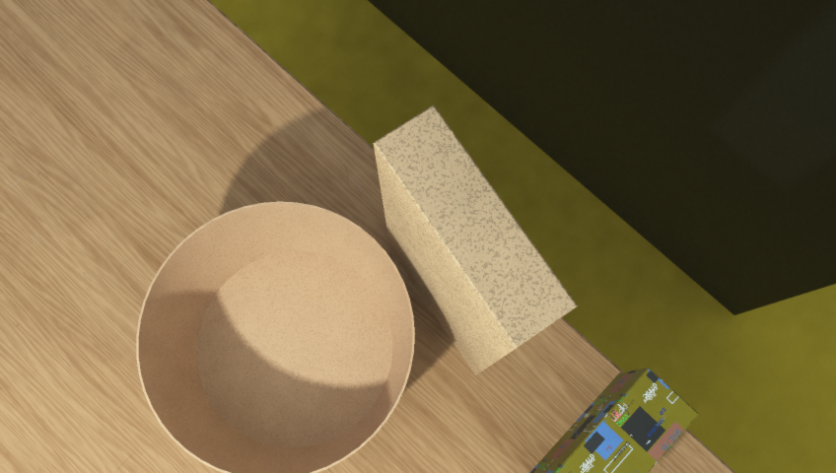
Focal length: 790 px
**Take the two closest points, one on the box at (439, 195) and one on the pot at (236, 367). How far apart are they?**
11 mm

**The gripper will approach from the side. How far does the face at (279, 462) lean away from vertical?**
14 deg

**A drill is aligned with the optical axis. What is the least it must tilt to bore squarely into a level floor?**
13 deg

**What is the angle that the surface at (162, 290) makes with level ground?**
86 deg

